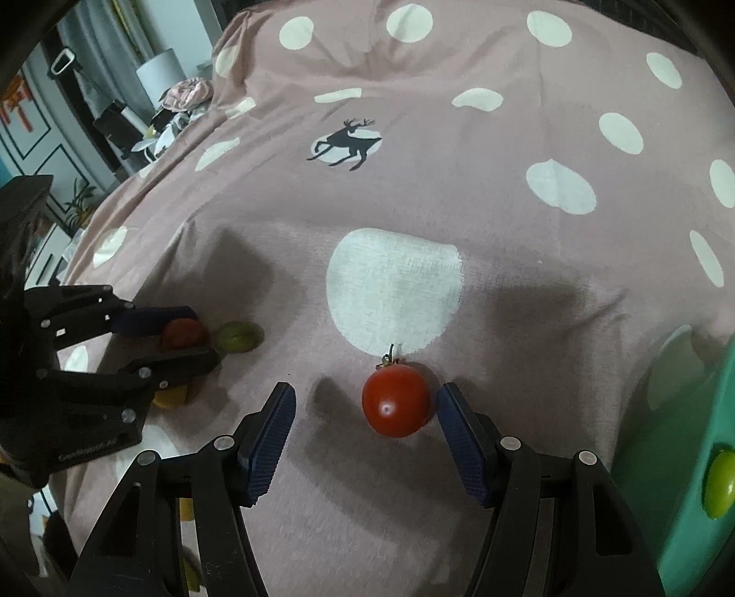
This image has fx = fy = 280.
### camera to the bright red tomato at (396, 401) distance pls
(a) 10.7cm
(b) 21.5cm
a

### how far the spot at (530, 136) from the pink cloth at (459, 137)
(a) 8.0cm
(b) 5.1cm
a

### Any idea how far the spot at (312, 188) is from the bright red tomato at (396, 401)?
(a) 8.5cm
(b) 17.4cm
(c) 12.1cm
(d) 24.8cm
b

